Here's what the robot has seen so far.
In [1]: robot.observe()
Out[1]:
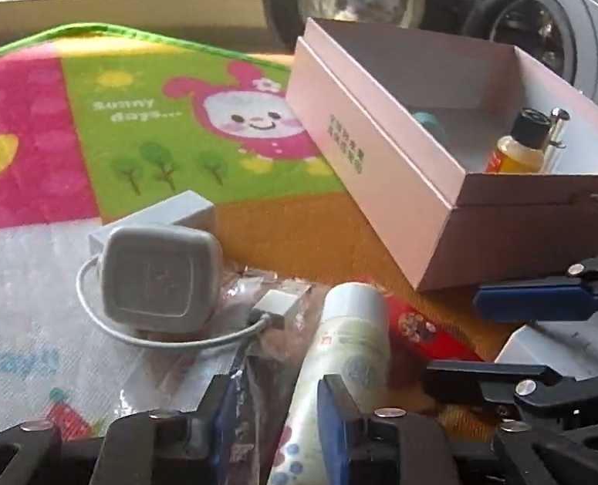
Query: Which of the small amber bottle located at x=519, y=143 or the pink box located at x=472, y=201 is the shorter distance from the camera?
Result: pink box
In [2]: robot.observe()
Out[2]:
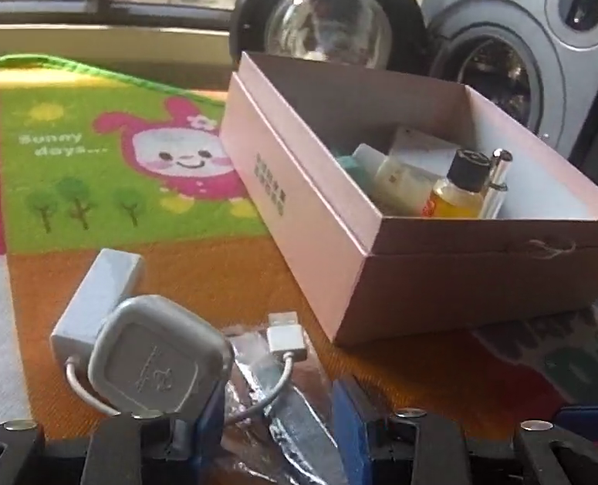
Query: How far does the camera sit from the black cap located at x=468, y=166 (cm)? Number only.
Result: 27.8
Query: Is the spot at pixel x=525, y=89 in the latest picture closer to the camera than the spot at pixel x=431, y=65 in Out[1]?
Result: no
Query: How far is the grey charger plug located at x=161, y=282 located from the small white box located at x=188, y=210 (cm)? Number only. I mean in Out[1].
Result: 5.8
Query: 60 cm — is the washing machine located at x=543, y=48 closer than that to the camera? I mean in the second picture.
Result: no
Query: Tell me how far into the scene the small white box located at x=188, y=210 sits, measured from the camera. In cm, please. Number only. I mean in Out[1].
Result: 26.2
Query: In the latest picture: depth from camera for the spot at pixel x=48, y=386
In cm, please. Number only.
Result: 20.1
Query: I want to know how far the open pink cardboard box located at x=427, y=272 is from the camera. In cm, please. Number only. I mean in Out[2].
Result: 25.5
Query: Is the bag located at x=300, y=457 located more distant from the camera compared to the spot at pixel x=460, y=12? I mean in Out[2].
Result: no
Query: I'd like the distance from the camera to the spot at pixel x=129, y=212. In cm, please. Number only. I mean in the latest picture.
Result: 30.6
